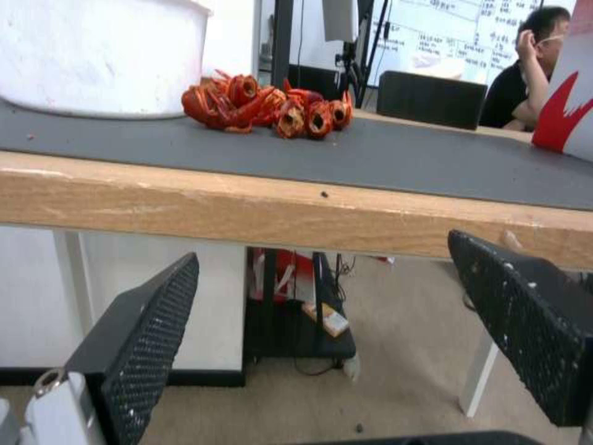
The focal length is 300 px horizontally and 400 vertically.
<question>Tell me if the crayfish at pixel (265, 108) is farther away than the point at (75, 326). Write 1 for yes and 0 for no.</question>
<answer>0</answer>
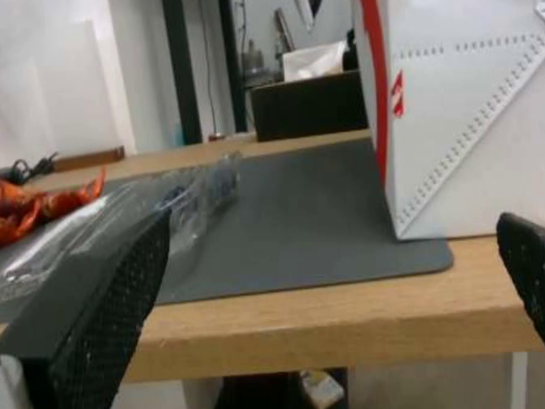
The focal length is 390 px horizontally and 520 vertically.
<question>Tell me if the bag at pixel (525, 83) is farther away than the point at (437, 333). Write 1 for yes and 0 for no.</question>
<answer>1</answer>
